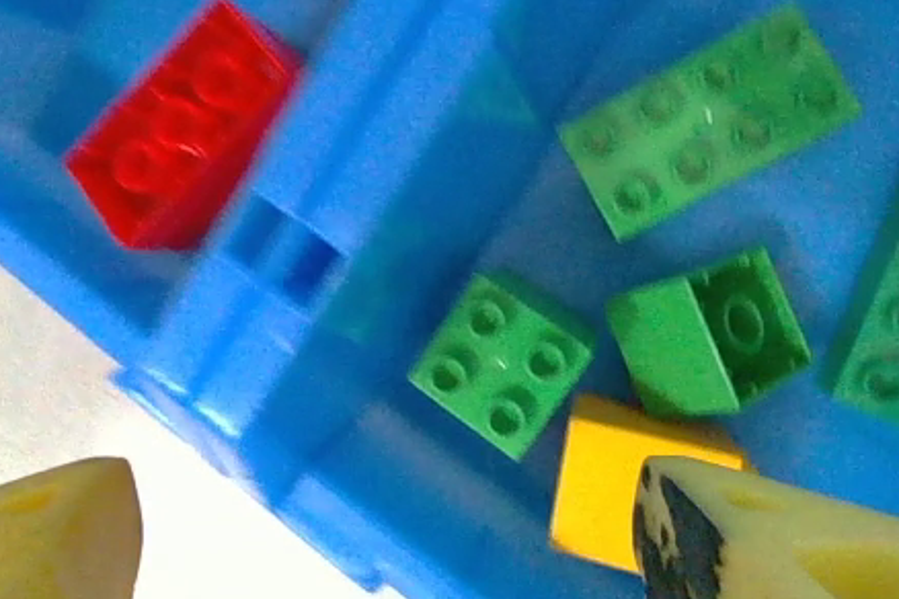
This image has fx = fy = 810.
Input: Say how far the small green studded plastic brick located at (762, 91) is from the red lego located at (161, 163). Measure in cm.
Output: About 15.2 centimetres
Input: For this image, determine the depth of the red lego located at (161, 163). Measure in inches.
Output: About 8.4 inches
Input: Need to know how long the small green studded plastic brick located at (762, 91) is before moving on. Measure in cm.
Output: About 6.3 centimetres
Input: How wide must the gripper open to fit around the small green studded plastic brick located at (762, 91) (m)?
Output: About 0.031 metres
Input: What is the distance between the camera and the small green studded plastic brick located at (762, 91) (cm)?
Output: About 19.2 centimetres
